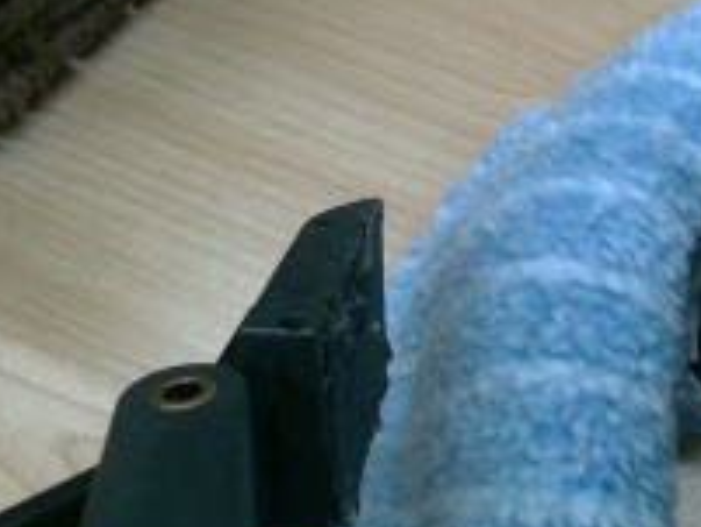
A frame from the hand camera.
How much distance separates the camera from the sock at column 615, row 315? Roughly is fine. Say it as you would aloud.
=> Three inches.
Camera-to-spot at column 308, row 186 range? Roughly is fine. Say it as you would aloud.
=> Eight inches.
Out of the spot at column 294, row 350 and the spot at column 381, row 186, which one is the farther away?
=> The spot at column 381, row 186.
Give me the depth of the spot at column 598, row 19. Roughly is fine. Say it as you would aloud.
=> Nine inches.
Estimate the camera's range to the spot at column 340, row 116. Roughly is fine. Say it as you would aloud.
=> Eight inches.
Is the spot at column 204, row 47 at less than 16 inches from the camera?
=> Yes.
